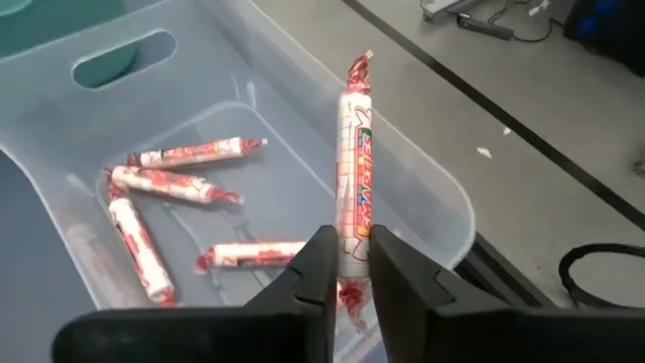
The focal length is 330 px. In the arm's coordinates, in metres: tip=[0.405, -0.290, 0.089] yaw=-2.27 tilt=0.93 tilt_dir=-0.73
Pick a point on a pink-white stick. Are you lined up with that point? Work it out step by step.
Pink-white stick: at (353, 171)
Going straight down, the gripper lands at: (356, 238)
Offset right in the picture ≈ -0.002 m
Offset up in the picture ≈ 0.018 m
Picture right, in the arm's axes = (cos(yaw), sin(yaw)) = (cos(-2.27), sin(-2.27)) = (-0.644, -0.765)
Picture up, in the arm's axes = (-sin(yaw), cos(yaw)) = (0.765, -0.644)
Move = offset right · picture right + offset up · picture up = -0.002 · (-0.644, -0.765) + 0.018 · (0.765, -0.644) = (0.015, -0.010) m
Goal = tip + move = (0.405, -0.290) + (0.015, -0.010) = (0.420, -0.300) m
Length of the move = √(0.015² + (-0.010)²) = 0.018 m
Lined up (within 0.02 m)? 0.018 < 0.02, so yes
